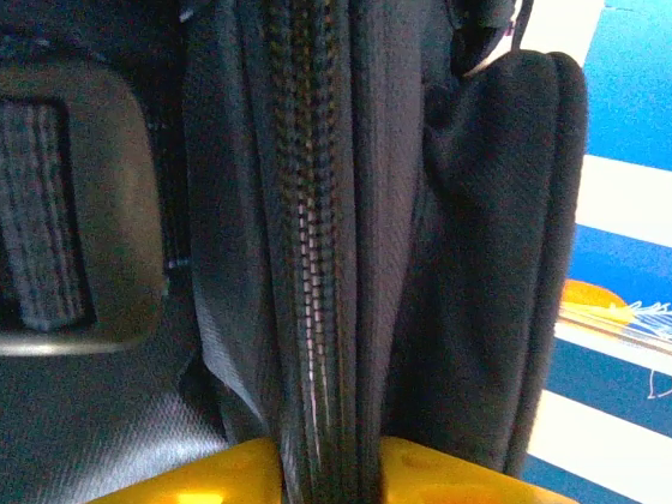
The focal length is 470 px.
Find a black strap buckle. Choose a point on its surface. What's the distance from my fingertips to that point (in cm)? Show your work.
Where the fingertips would meet: pixel (325, 457), depth ≈ 9.3 cm
Black strap buckle: pixel (10, 304), depth ≈ 7.3 cm
Ahead = object depth - fingertip depth = 7.3 - 9.3 = -2.0 cm
Right of the fingertips ≈ -4.9 cm
Down from the fingertips ≈ -3.1 cm
Total distance = sqrt(ahead^2 + right^2 + down^2) = sqrt((-2.0)^2 + (-4.9)^2 + (-3.1)^2) = 6.1 cm
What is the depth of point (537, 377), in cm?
9.8
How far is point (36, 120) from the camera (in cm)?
6.4
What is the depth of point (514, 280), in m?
0.09
